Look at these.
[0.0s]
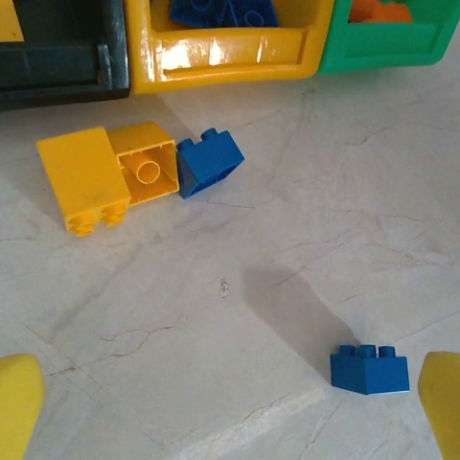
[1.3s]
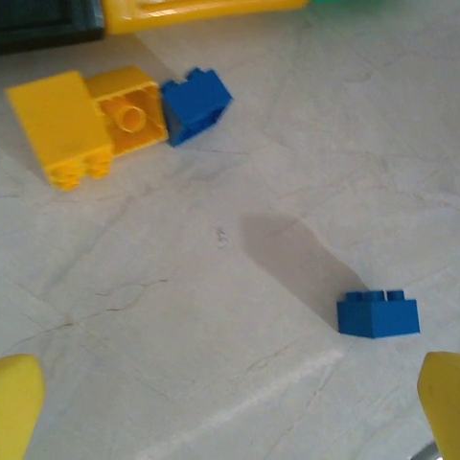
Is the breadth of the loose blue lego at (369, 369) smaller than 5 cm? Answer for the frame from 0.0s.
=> Yes.
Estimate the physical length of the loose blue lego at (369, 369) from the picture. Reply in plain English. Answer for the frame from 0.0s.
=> It's 4.3 cm long.
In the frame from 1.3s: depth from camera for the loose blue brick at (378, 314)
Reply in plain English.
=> Roughly 19.8 cm.
